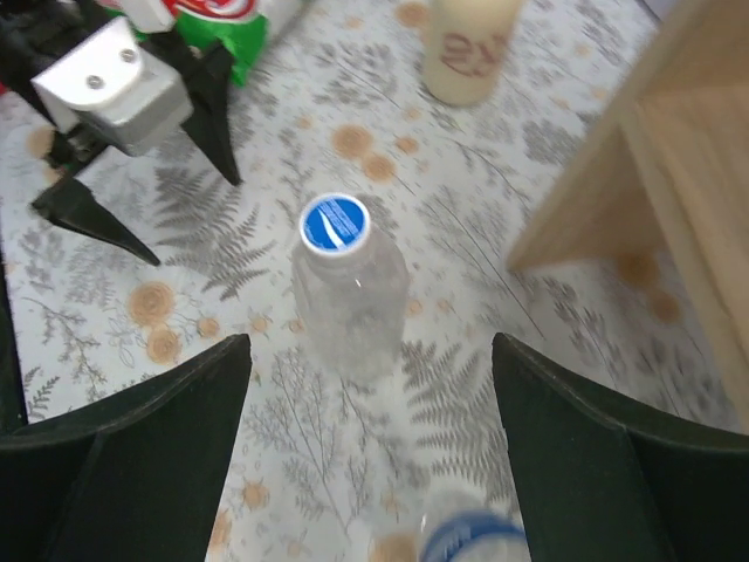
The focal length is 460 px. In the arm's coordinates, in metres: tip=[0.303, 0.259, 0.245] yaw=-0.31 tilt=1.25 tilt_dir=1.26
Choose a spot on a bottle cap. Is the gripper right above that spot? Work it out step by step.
Bottle cap: at (334, 223)
Spot straight below the gripper: (373, 417)
Offset right in the picture ≈ -0.015 m
Offset up in the picture ≈ 0.052 m
Picture right, in the arm's axes = (cos(yaw), sin(yaw)) = (cos(-0.31), sin(-0.31)) = (0.952, -0.305)
Picture up, in the arm's axes = (-sin(yaw), cos(yaw)) = (0.305, 0.952)
Move = offset right * picture right + offset up * picture up = -0.015 * (0.952, -0.305) + 0.052 * (0.305, 0.952) = (0.002, 0.054) m
Goal = tip + move = (0.303, 0.259) + (0.002, 0.054) = (0.305, 0.313) m
Distance to move = sqrt(0.002^2 + 0.054^2) = 0.054 m
Lined up (within 0.02 m)? 0.054 >= 0.02, so no
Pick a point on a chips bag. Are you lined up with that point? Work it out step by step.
Chips bag: at (246, 24)
Spot straight below the gripper: (373, 417)
Offset right in the picture ≈ -0.119 m
Offset up in the picture ≈ 0.342 m
Picture right, in the arm's axes = (cos(yaw), sin(yaw)) = (cos(-0.31), sin(-0.31)) = (0.952, -0.305)
Picture up, in the arm's axes = (-sin(yaw), cos(yaw)) = (0.305, 0.952)
Move = offset right * picture right + offset up * picture up = -0.119 * (0.952, -0.305) + 0.342 * (0.305, 0.952) = (-0.009, 0.362) m
Goal = tip + move = (0.303, 0.259) + (-0.009, 0.362) = (0.294, 0.621) m
Distance to move = sqrt((-0.009)^2 + 0.362^2) = 0.362 m
Lined up (within 0.02 m)? 0.362 >= 0.02, so no
